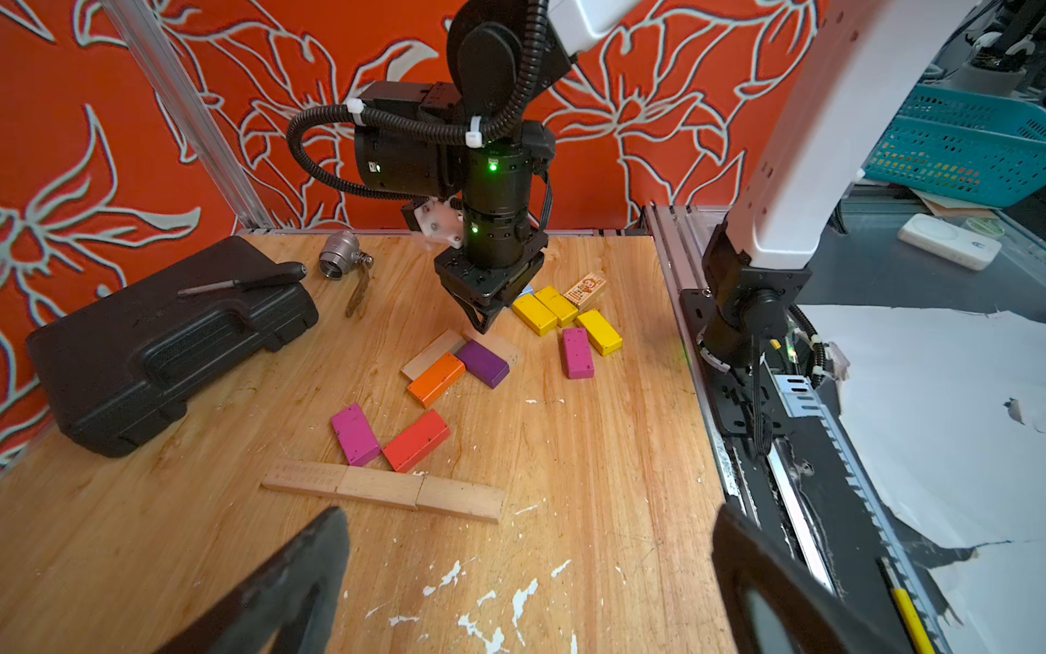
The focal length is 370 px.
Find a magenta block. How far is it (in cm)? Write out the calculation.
Location: (579, 366)
Edges: (576, 328), (580, 378)
Apparent span = √((580 − 576)² + (378 − 328)²) = 50 px
True span ≈ 6.1 cm
Depth = focal length × true span / apparent span = 370 × 6.1 / 50 = 45.1 cm
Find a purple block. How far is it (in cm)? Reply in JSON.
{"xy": [485, 364], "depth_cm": 42.4}
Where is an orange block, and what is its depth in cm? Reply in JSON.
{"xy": [441, 375], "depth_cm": 41.6}
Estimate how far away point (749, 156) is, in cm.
60.1
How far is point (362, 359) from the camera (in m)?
0.453
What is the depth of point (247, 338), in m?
0.428
